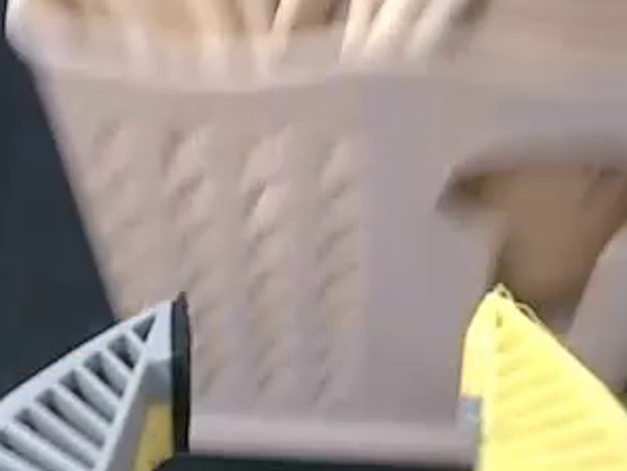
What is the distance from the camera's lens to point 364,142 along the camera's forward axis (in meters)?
0.197

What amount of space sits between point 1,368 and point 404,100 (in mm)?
172

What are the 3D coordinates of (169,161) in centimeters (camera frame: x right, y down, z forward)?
(-3.1, -1.6, 20.5)

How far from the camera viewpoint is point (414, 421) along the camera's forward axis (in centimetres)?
28.5

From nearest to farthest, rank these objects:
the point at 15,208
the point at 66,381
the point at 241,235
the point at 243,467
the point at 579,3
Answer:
the point at 66,381
the point at 579,3
the point at 241,235
the point at 243,467
the point at 15,208

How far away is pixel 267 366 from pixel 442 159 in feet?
0.295

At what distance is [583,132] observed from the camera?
197 millimetres

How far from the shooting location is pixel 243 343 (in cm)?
25.6

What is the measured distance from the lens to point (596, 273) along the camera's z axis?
0.236m

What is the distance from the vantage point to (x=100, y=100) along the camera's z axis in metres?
0.193

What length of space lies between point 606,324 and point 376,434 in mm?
74

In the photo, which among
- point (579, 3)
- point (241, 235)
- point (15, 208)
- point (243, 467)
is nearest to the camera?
point (579, 3)

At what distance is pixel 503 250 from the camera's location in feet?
0.754

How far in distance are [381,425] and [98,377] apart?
18.4 cm

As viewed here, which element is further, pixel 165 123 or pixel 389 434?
pixel 389 434

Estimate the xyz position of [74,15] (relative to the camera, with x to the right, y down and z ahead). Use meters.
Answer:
(-0.055, -0.050, 0.214)

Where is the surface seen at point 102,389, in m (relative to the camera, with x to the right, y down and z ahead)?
(-0.023, 0.017, 0.106)

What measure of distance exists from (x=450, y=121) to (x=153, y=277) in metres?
0.088

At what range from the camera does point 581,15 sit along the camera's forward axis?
0.601ft

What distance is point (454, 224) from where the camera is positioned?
0.719 feet

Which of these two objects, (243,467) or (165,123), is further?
(243,467)

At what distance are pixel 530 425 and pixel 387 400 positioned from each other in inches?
6.69

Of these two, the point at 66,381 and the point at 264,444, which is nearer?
the point at 66,381
